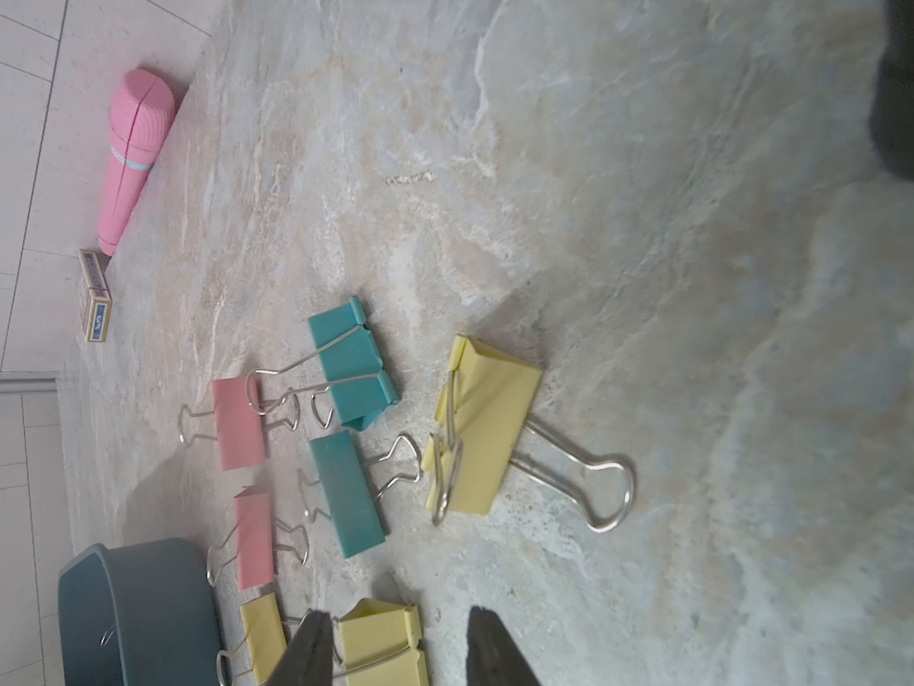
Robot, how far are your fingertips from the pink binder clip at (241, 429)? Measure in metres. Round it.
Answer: Distance is 0.19 m.
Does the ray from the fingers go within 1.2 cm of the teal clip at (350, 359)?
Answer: no
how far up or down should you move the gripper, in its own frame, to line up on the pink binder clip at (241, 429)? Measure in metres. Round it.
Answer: You'd move 0.05 m down.
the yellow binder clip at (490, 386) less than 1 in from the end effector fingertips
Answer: no
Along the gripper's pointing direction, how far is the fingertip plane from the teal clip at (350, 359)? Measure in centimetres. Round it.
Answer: 11 cm or so.
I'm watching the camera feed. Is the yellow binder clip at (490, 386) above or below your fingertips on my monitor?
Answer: In the image, the yellow binder clip at (490, 386) is above the fingertips.
